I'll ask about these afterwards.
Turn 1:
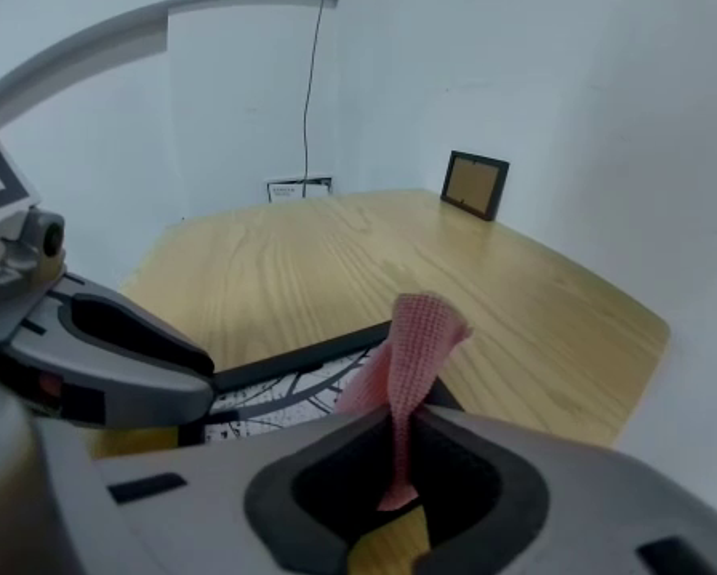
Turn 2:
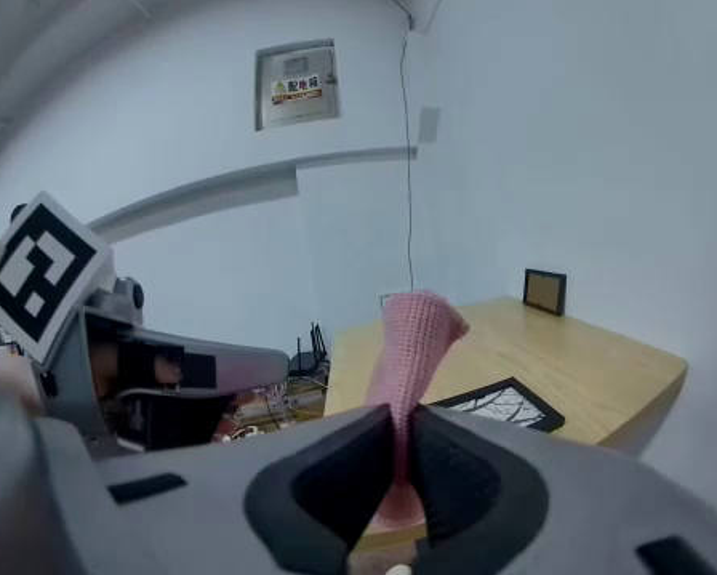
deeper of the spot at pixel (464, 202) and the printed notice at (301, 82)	The printed notice at (301, 82).
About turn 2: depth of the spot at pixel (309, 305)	1.411 m.
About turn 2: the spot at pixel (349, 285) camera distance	1.316 m.
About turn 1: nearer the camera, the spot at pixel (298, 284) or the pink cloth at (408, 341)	The pink cloth at (408, 341).
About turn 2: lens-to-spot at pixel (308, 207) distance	1.244 m.
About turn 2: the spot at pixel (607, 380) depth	0.233 m.
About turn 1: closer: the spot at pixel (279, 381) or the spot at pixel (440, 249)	The spot at pixel (279, 381).
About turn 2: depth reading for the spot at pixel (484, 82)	0.599 m.
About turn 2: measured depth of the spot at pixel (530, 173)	0.523 m.
